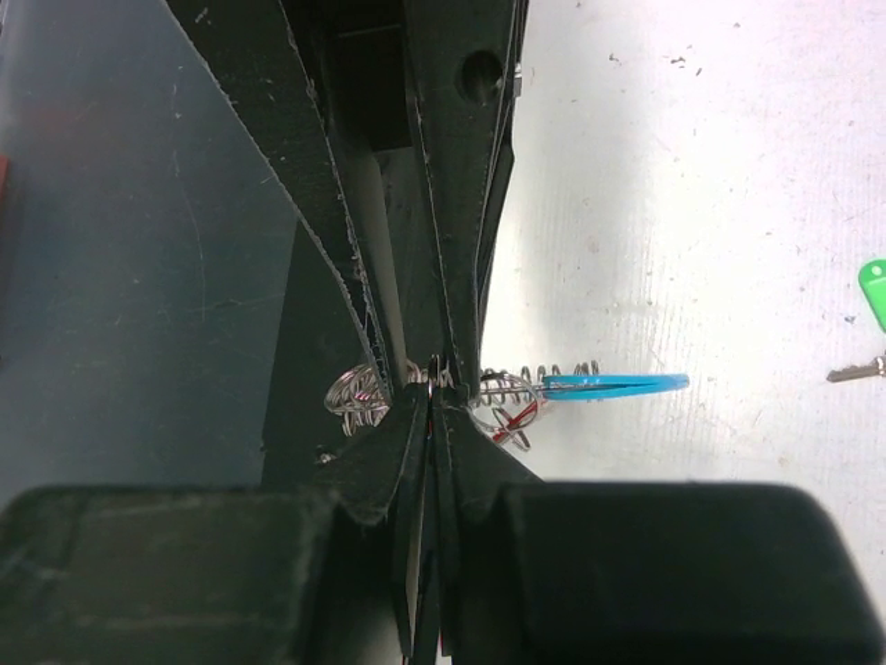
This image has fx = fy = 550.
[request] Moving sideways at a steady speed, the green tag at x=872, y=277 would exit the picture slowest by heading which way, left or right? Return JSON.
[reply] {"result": "left"}
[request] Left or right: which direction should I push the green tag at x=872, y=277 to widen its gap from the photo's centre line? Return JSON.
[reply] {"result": "right"}
